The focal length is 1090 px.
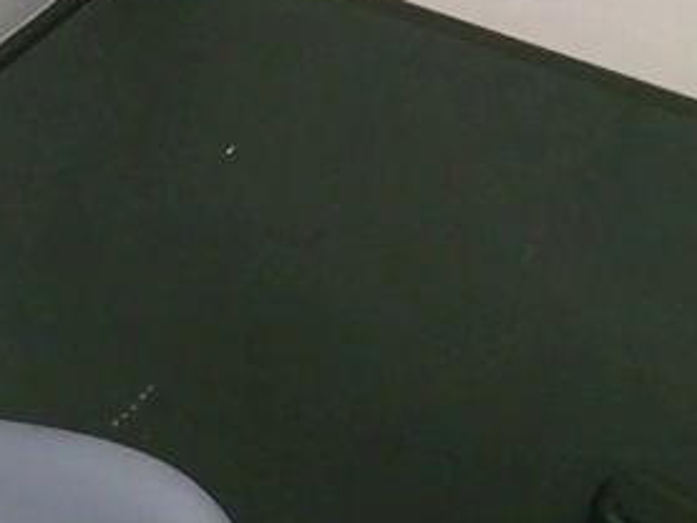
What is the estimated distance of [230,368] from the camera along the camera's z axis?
0.59 metres

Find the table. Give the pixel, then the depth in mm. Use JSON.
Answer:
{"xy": [542, 295], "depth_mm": 626}

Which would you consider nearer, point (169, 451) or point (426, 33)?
point (169, 451)

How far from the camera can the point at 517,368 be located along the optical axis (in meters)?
0.59

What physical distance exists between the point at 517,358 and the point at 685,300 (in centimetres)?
10.2

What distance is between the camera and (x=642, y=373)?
0.59m

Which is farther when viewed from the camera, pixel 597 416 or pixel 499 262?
pixel 499 262

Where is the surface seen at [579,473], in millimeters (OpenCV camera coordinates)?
(107, 100, 555)

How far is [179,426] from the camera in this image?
22.24 inches

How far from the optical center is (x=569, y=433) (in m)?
0.57

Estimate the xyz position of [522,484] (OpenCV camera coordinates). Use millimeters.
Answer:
(80, 105, 551)

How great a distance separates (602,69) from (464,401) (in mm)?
292

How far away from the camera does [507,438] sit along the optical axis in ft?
1.86

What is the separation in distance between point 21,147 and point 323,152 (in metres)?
0.20

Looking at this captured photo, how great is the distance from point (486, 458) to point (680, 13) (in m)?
0.32

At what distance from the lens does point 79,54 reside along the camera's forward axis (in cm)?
76.4

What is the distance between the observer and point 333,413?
0.57 metres

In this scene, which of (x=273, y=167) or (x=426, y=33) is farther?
(x=426, y=33)
